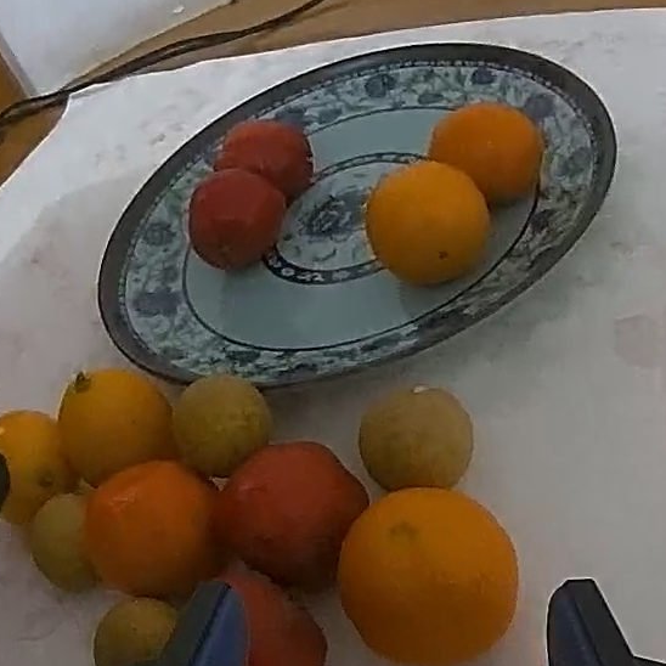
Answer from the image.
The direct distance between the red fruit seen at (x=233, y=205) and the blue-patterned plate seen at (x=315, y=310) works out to 4.4 centimeters.
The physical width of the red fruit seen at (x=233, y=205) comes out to 3.0 centimeters.
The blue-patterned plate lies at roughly 21.8 centimeters from the camera.
